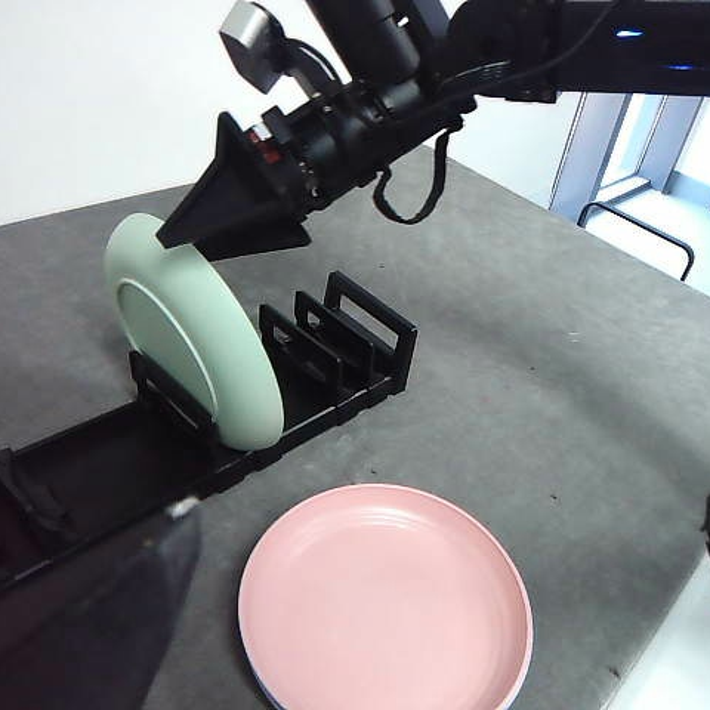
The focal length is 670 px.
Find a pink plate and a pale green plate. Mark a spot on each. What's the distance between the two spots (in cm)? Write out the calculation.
Pink plate: pixel (386, 599), depth ≈ 49.4 cm
Pale green plate: pixel (194, 333), depth ≈ 43.8 cm
Gap in the image plane ≈ 22.8 cm
Depth gap = 49.4 − 43.8 = 5.6 cm
Distance = √(gap in the image plane² + depth gap²) = √(22.8² + 5.6²) = 23.5 cm
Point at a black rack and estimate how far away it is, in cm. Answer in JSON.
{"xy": [342, 333], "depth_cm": 64.7}
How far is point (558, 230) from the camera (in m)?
1.075
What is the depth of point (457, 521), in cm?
54.3
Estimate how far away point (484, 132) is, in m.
1.468
